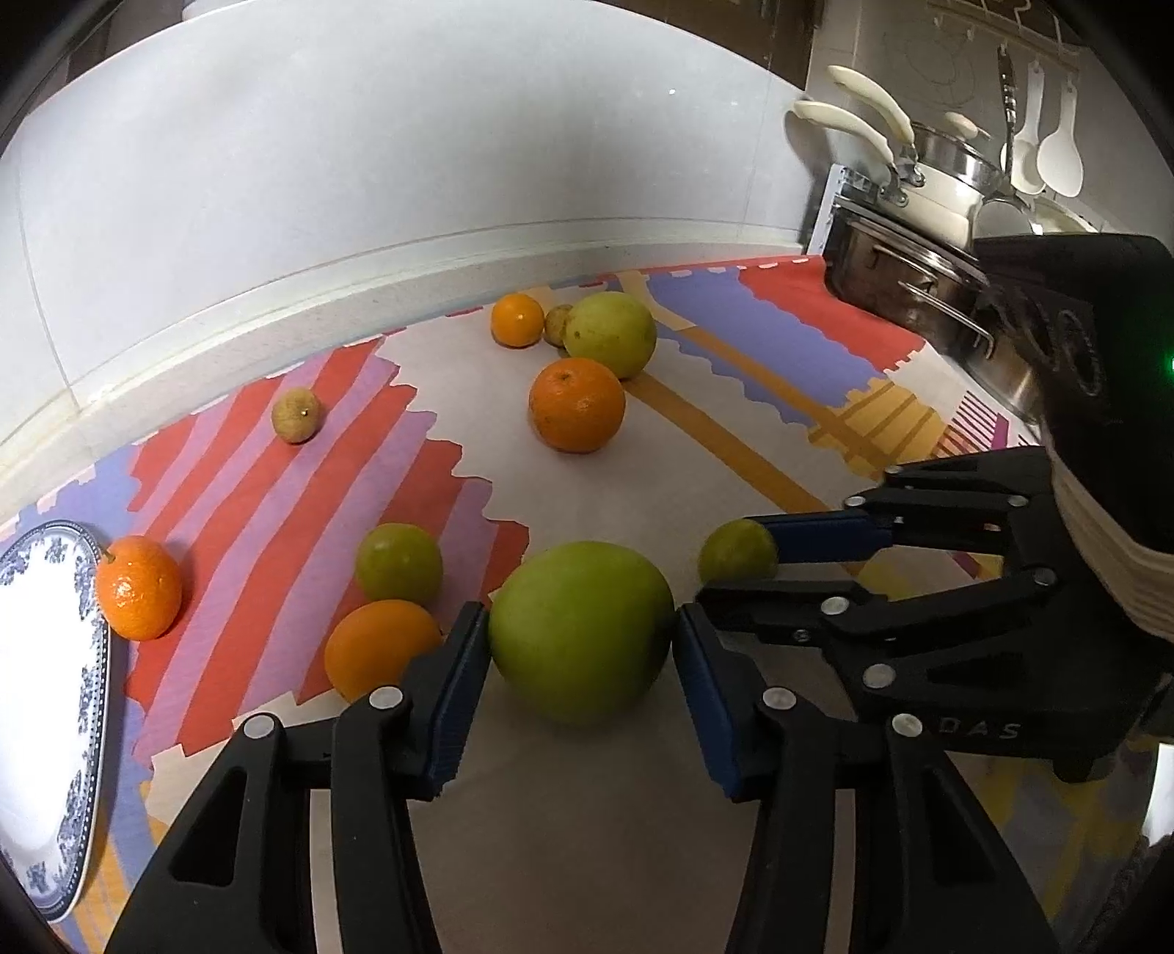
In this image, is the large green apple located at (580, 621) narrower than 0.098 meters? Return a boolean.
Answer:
true
